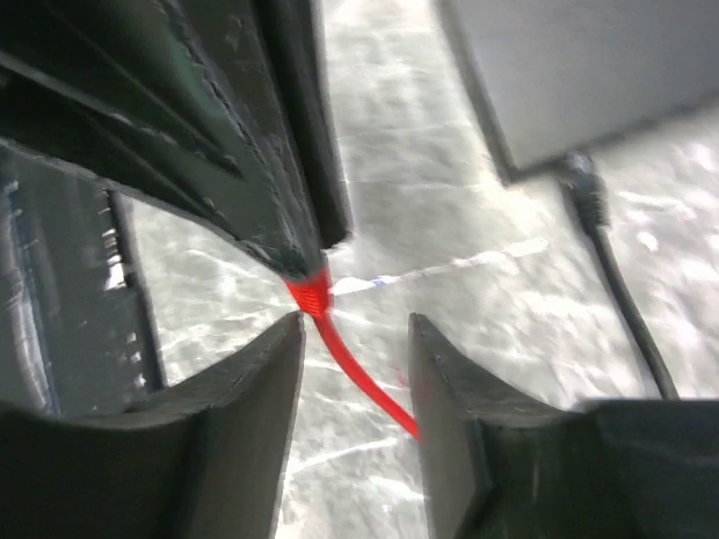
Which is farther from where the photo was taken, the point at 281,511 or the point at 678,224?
the point at 281,511

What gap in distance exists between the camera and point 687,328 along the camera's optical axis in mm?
197

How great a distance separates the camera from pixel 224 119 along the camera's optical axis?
0.272 feet

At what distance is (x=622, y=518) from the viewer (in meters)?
0.029

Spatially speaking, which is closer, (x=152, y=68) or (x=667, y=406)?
(x=667, y=406)

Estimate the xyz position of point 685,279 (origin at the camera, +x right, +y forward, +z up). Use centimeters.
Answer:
(14.5, 19.7, -0.5)

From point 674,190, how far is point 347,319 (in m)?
0.162

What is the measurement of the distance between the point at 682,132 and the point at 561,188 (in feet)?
0.183

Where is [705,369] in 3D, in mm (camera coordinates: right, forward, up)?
(153, 196, -44)

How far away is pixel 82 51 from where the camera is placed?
8.1cm

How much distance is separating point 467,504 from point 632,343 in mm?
178

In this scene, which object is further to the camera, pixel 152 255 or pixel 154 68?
pixel 152 255

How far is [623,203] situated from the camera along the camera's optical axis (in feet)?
0.664

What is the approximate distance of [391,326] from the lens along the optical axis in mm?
227

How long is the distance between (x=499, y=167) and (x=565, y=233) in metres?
0.043

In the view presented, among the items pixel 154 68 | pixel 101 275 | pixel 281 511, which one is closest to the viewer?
pixel 154 68

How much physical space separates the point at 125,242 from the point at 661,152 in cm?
27.7

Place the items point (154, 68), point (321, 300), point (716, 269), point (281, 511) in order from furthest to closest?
1. point (281, 511)
2. point (716, 269)
3. point (321, 300)
4. point (154, 68)

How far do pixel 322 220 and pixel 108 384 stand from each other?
216mm

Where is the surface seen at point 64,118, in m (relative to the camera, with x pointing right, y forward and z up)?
(-0.062, 0.096, 0.032)

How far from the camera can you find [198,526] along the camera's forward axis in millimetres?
67

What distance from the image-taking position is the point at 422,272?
8.79 inches

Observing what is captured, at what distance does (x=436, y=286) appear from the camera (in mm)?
222
